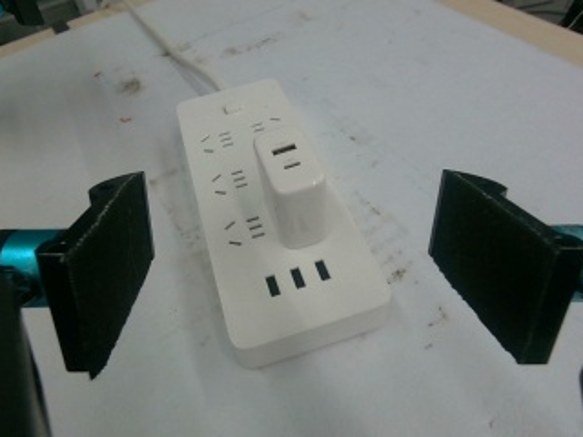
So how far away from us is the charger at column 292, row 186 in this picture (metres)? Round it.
0.20 metres.
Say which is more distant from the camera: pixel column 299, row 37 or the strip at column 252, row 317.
Pixel column 299, row 37.
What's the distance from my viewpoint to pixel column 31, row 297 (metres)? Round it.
0.07 metres.
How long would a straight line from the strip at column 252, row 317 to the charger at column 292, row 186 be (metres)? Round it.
0.07 metres.
